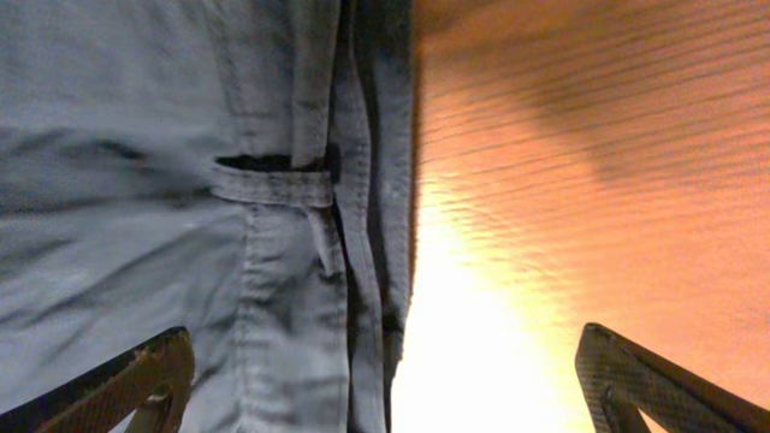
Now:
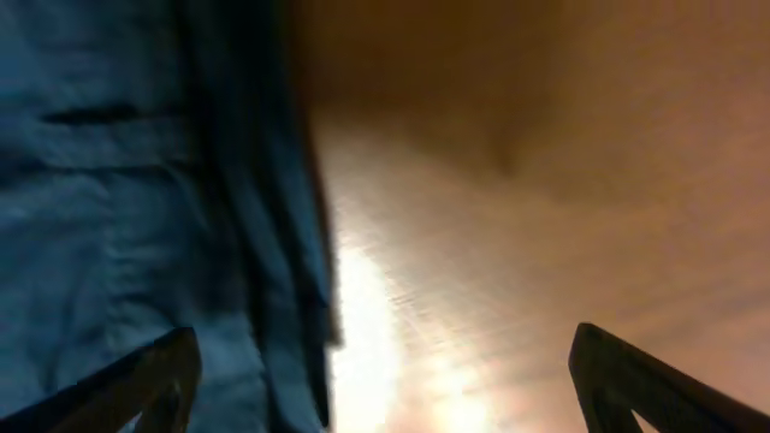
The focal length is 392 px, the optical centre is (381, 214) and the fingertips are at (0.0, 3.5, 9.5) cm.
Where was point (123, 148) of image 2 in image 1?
[275, 191]
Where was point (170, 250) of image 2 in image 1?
[291, 268]
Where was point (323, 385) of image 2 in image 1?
[388, 395]
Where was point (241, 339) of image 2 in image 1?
[336, 350]
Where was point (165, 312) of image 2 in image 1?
[278, 320]
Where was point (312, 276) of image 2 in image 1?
[395, 305]
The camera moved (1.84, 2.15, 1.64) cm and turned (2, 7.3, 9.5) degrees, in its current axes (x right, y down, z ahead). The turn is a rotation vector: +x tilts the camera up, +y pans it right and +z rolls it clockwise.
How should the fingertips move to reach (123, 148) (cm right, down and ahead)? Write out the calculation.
In image 1: (275, 191)
Lens distortion: small
With the camera's turn undone = (275, 191) rotated by (-2, -7.3, -9.5) degrees = (218, 227)
Parallax in x = 218 − 123 = 95 px
Pixels from centre = 218 − 381 = -163 px
Depth = (focal length × move right − pixels from centre × move ahead) ÷ parallax = (392 × 1.84 − (-163) × 1.64) ÷ 95 = (721.28 − (-267.32)) ÷ 95 = 988.6 ÷ 95 = 10.4 cm
Right of the camera = (x − centre x) × depth ÷ focal length = (123 − 381) × 10.4 ÷ 392 = -6.8 cm
Down from the camera = (y − centre y) × depth ÷ focal length = (148 − 214) × 10.4 ÷ 392 = -1.8 cm
From the fingertips = (right, down, depth) − fingertips = (-6.8, -1.8, 10.4) − (0.0, 3.5, 9.5) = (-6.8, -5.3, 0.9) cm
Is that point where the fingertips would close? no
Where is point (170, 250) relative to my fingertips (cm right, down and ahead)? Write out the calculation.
In image 1: (291, 268)
Lens distortion: small
With the camera's turn undone = (291, 268) rotated by (-2, -7.3, -9.5) degrees = (248, 303)
Parallax in x = 248 − 170 = 78 px
Pixels from centre = 248 − 381 = -133 px
Depth = (focal length × move right − pixels from centre × move ahead) ÷ parallax = (392 × 1.84 − (-133) × 1.64) ÷ 78 = (721.28 − (-218.12)) ÷ 78 = 939.4 ÷ 78 = 12.0 cm
Right of the camera = (x − centre x) × depth ÷ focal length = (170 − 381) × 12.0 ÷ 392 = -6.5 cm
Down from the camera = (y − centre y) × depth ÷ focal length = (250 − 214) × 12.0 ÷ 392 = 1.1 cm
From the fingertips = (right, down, depth) − fingertips = (-6.5, 1.1, 12.0) − (0.0, 3.5, 9.5) = (-6.5, -2.4, 2.5) cm
Is that point where the fingertips would close? no
